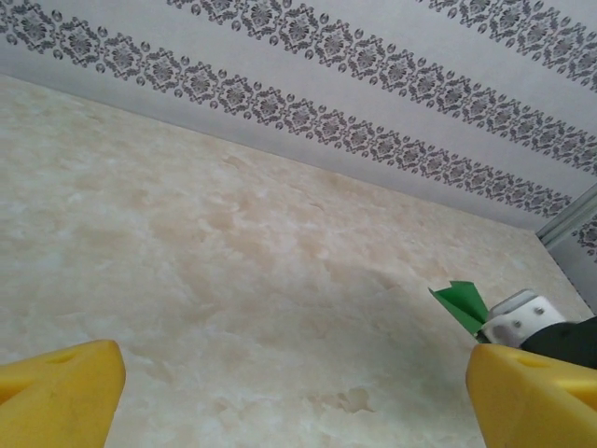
Q: Should the TCP slide left or right to align with the green paper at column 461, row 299?
A: right
Q: The green paper: how far in front of the fingers, along the direction the hand points, in centimetres?
A: 25.0
